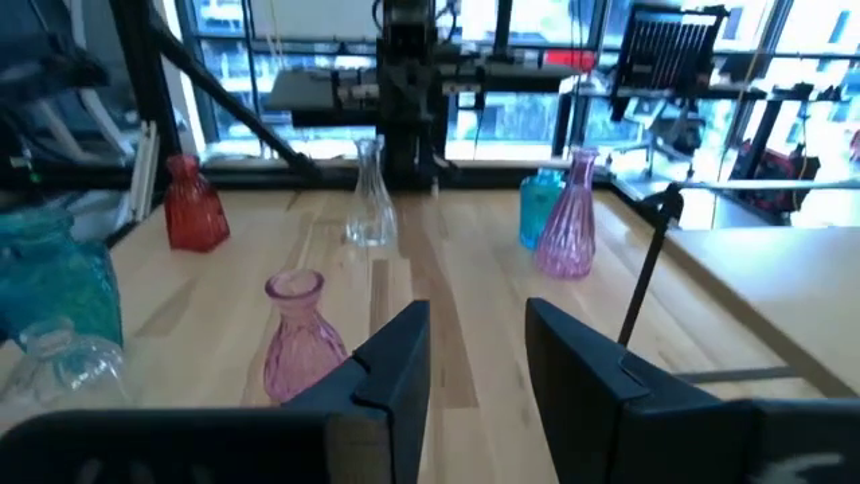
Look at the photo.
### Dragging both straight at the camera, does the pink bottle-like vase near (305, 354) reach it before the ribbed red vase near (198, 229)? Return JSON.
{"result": "yes"}

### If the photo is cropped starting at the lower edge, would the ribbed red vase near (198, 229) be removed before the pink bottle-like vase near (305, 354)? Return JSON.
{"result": "no"}

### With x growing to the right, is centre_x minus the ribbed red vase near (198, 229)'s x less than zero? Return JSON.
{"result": "no"}

